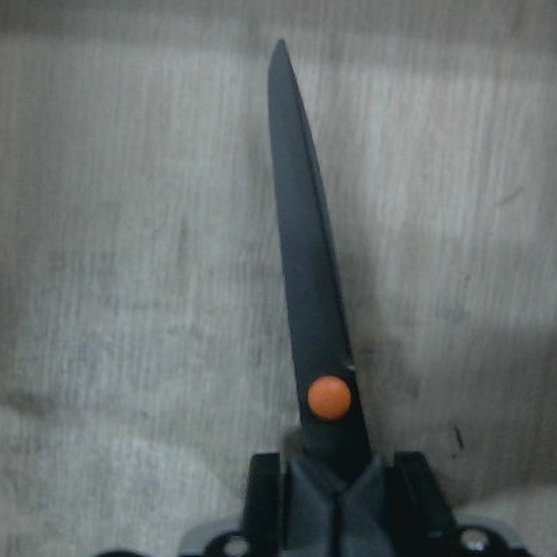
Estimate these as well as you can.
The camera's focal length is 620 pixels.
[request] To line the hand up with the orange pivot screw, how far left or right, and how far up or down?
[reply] 3 mm to the left; 29 mm up
